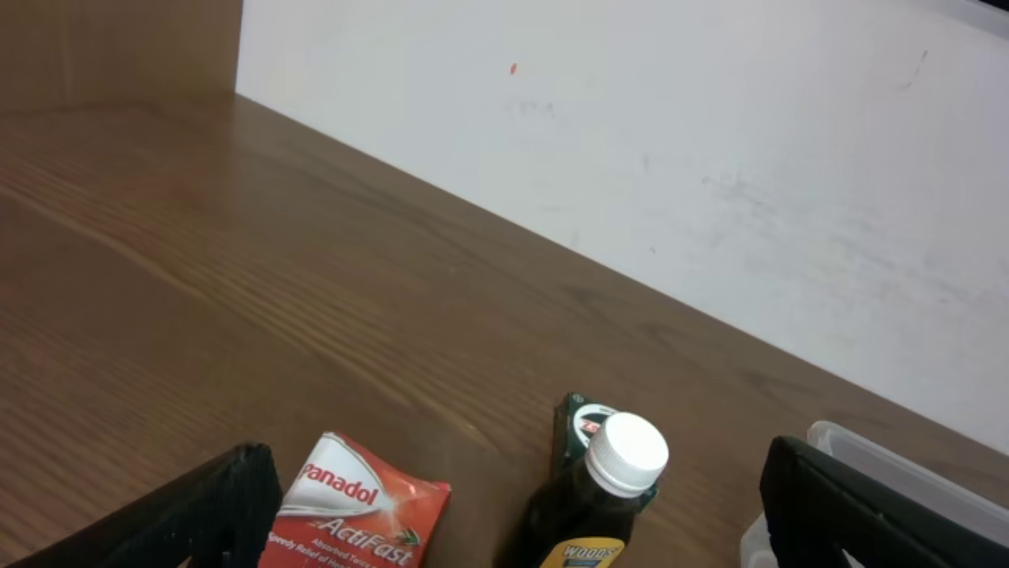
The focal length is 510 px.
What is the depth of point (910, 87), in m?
0.466
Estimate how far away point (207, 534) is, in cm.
7.5
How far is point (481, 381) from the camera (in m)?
0.376
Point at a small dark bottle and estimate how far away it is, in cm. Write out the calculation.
Position in the image: (576, 526)
Edges: (550, 481), (631, 531)
Size in pixels = √((631 - 550)² + (531 - 481)²) = 95 px
True size ≈ 3.9 cm
Distance = focal length × true size / size in pixels = 510 × 3.9 / 95 = 20.9 cm
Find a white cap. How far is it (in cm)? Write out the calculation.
Position in the image: (628, 452)
Edges: (602, 488), (650, 423)
Size in pixels = √((650 - 602)² + (488 - 423)²) = 81 px
True size ≈ 3.4 cm
Distance = focal length × true size / size in pixels = 510 × 3.4 / 81 = 21.4 cm
